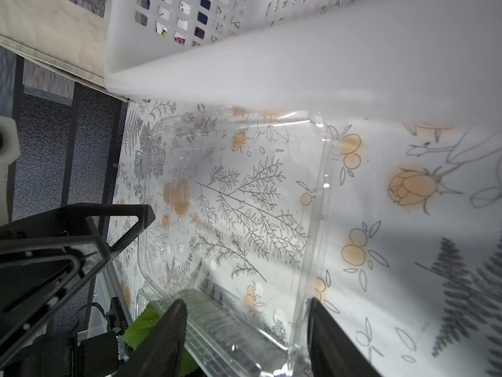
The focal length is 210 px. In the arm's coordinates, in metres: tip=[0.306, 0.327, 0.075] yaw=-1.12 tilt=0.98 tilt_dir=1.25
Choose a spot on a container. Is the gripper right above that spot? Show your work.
Container: at (228, 253)
Where the gripper would land: (313, 285)
Offset right in the image: about -0.087 m
Offset up in the image: about 0.011 m
Image right, in the arm's axes = (cos(yaw), sin(yaw)) = (cos(-1.12), sin(-1.12)) = (0.436, -0.900)
Image up, in the arm's axes = (-sin(yaw), cos(yaw)) = (0.900, 0.436)
Move = offset right * image right + offset up * image up = -0.087 * (0.436, -0.900) + 0.011 * (0.900, 0.436) = (-0.028, 0.083) m
New position = tip + move = (0.306, 0.327) + (-0.028, 0.083) = (0.278, 0.410) m
Distance to move = sqrt((-0.028)^2 + 0.083^2) = 0.088 m
Lined up (within 0.02 m)? 0.088 >= 0.02, so no
